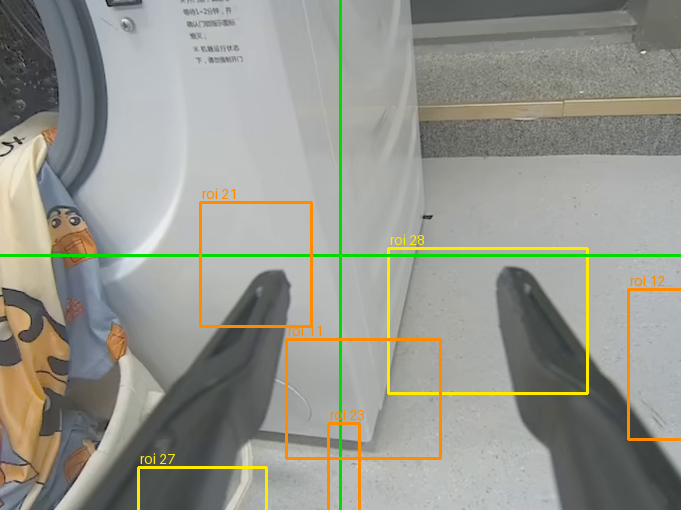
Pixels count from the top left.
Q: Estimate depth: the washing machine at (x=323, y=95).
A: That's 36 cm.
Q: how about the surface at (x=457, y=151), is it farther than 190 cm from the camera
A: No.
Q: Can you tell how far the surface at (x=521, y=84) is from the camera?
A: Approximately 95 cm.
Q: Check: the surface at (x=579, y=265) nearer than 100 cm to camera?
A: Yes.
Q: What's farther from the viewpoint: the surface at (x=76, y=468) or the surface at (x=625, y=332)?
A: The surface at (x=625, y=332) is further.
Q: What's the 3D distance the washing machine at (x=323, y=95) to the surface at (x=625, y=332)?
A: Looks like 51 cm.
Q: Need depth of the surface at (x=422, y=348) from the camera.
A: Looks like 67 cm.
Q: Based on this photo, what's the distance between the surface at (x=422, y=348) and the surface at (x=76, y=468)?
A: About 39 cm, straight-line.
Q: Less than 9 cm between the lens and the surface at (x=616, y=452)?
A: Yes.
